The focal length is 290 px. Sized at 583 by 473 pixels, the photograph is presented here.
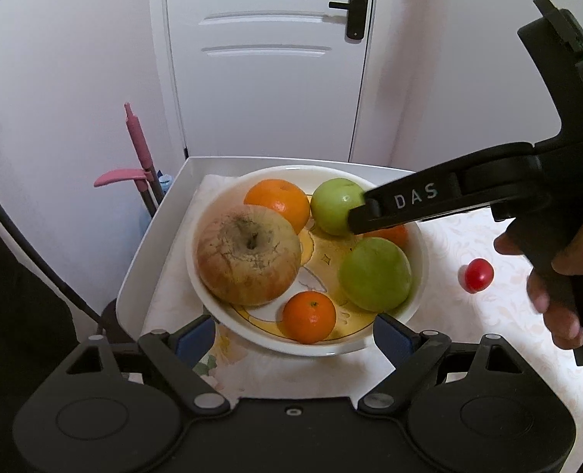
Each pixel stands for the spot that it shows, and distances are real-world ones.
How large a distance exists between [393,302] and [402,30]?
1085 millimetres

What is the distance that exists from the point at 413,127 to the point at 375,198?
102.8 centimetres

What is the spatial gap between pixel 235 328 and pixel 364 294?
0.291 ft

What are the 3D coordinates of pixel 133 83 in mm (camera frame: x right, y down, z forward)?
(-562, -558, 805)

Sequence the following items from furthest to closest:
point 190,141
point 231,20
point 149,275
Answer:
point 190,141 → point 231,20 → point 149,275

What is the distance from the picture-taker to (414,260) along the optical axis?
226mm

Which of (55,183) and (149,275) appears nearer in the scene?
(149,275)

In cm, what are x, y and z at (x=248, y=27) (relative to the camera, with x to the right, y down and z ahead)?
(-15.9, -78.3, 85.1)

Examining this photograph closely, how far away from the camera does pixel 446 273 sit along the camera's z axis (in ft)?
0.82

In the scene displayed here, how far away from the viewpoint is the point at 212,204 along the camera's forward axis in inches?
9.93

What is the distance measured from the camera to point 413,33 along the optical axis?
2.646ft

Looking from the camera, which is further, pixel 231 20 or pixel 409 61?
pixel 409 61

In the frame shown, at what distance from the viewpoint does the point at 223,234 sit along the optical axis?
0.587 feet

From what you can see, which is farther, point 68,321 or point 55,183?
point 55,183

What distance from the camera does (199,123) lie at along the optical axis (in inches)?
45.64

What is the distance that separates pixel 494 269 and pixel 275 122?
107.8 cm

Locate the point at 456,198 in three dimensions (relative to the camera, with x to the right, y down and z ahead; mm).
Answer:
(65, -16, 100)

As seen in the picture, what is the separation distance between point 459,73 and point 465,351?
83.3 centimetres

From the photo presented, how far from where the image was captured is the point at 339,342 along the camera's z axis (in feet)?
0.59

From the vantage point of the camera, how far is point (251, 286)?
0.17 metres

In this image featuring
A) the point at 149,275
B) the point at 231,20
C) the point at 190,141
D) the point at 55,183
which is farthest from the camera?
the point at 190,141

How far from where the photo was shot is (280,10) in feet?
2.62

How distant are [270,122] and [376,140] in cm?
47.1
